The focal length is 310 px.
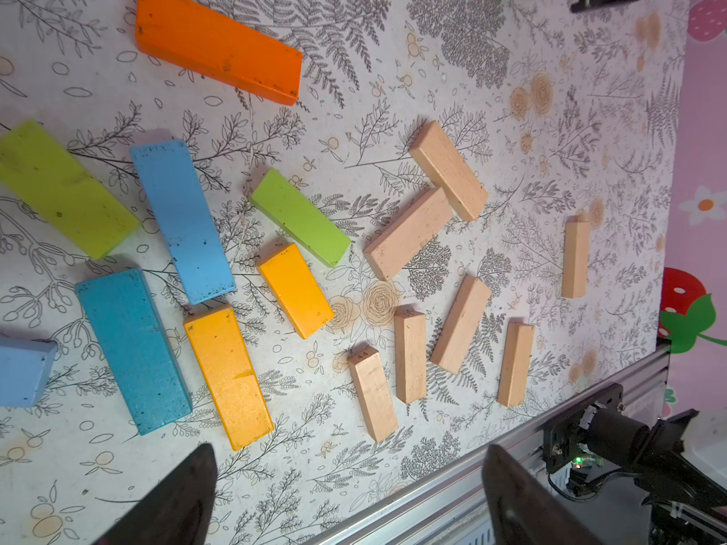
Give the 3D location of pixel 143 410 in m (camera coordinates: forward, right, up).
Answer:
(0.171, -0.129, -0.076)

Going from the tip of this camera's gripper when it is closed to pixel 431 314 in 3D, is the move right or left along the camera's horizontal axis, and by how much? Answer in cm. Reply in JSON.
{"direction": "right", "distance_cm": 6.9}

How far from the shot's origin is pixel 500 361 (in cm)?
35.4

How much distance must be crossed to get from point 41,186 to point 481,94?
13.15 inches

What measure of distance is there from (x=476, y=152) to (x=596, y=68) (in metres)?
0.226

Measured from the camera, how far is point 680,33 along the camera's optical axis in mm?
489

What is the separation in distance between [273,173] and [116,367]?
5.52 inches

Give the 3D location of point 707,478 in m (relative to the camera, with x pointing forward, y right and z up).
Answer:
(0.334, 0.369, -0.207)

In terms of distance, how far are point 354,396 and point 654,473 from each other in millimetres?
391

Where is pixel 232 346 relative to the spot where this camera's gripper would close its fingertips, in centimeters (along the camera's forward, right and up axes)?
(10.0, -8.2, 0.8)

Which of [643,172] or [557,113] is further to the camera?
[643,172]

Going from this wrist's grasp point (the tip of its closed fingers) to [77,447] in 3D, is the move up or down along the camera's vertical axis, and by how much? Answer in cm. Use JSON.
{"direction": "down", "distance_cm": 4.3}

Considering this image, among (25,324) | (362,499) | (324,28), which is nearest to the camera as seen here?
(25,324)

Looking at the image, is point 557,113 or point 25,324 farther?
point 557,113

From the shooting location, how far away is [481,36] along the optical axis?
29.4 centimetres

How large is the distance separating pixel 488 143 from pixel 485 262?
11.2cm

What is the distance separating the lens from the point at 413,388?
0.275 m

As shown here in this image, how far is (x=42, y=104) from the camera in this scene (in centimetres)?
15.2

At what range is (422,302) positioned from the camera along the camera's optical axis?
29.0cm

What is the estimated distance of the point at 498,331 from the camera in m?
0.348

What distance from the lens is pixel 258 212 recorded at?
209 mm

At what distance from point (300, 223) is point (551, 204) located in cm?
31.5

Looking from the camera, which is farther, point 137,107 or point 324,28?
point 324,28

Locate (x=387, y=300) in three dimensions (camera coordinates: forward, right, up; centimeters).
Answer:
(27.1, 2.1, -2.4)

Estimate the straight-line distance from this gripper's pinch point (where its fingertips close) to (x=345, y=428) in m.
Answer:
0.181

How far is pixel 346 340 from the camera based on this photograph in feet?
0.827

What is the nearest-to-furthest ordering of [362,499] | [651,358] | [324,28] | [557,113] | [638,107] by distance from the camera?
[324,28]
[362,499]
[557,113]
[638,107]
[651,358]
